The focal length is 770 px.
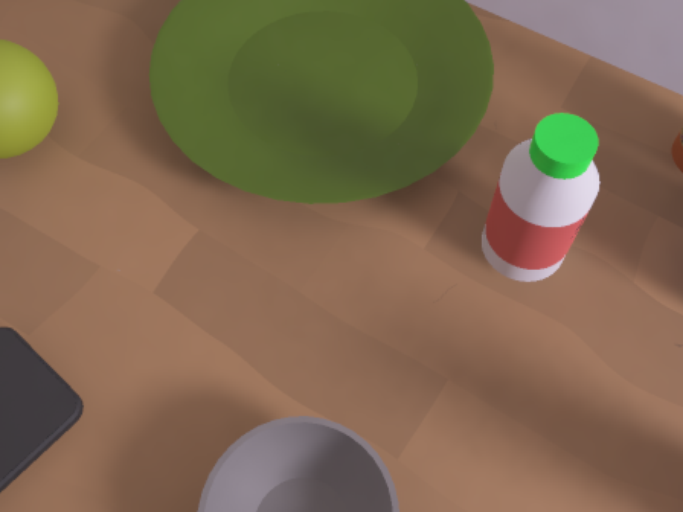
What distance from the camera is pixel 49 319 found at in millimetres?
433

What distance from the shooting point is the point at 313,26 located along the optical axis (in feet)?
1.748

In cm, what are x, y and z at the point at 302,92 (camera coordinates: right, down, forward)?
(-2.5, -10.8, 50.5)

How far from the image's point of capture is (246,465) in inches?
14.81

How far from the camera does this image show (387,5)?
21.07 inches

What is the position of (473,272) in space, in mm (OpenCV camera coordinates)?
(76, 9, 446)

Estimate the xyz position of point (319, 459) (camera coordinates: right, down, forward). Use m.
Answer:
(-0.011, 0.100, 0.385)

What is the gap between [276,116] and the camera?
1.624 ft

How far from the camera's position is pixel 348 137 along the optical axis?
0.487 metres

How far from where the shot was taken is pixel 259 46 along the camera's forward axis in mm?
524

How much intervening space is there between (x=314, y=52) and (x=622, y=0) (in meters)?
0.380

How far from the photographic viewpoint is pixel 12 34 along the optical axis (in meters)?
0.535

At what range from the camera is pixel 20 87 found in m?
0.440
